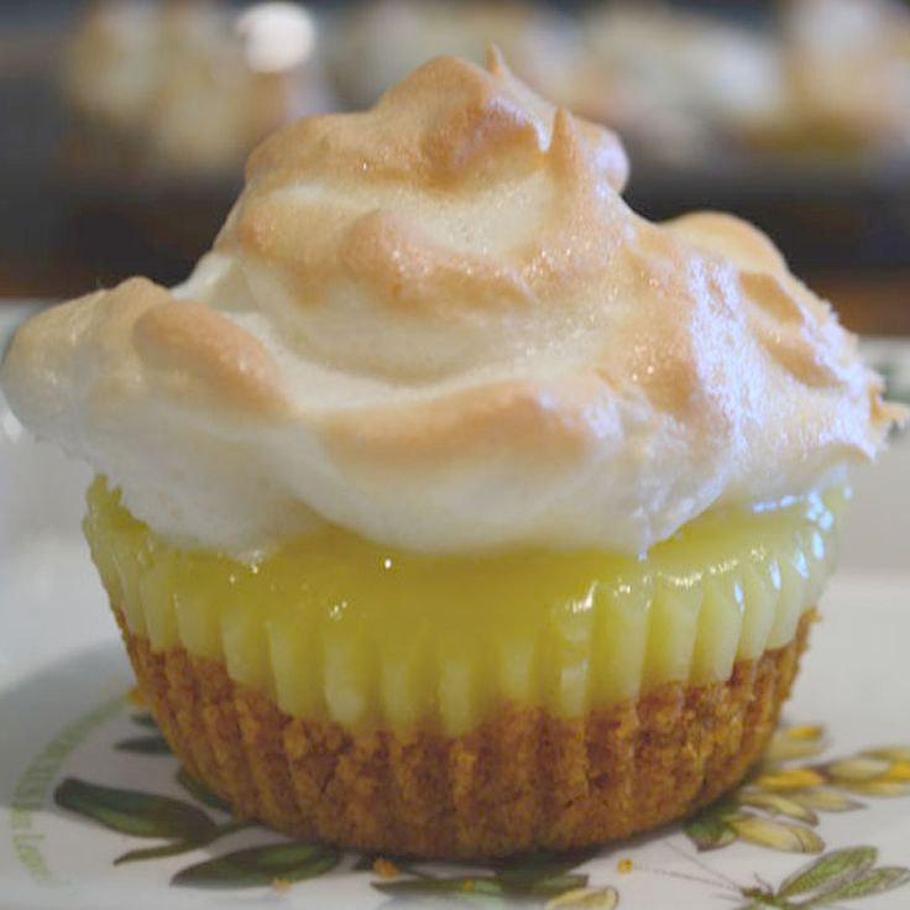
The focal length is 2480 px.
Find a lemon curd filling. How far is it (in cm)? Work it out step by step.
Pixel: (474, 613)
Endpoints: (127, 620), (814, 601)
Apparent size = sqrt((814 - 127)**2 + (620 - 601)**2) = 687 px
Actual size ~ 6.1 cm
Distance = focal length * actual size / apparent size = 2480 * 6.1 / 687 = 22.0 cm
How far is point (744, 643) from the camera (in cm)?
23.0
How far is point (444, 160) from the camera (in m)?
0.229
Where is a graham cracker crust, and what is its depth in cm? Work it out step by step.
Pixel: (470, 768)
Endpoints: (173, 748), (752, 763)
Apparent size = sqrt((752 - 173)**2 + (763 - 748)**2) = 579 px
Actual size ~ 5.3 cm
Distance = focal length * actual size / apparent size = 2480 * 5.3 / 579 = 22.7 cm
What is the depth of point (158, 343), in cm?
21.5
